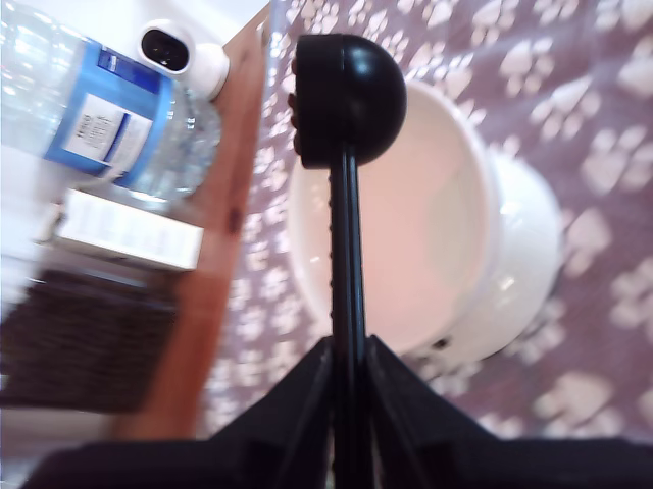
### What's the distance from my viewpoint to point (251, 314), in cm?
41.4 cm

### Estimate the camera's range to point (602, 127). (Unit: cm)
21.8 cm

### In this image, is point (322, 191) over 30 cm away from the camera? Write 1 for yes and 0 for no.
0

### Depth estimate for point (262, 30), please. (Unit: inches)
22.8 in

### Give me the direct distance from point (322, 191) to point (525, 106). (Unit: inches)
4.7 in

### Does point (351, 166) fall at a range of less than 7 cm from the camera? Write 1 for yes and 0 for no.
0

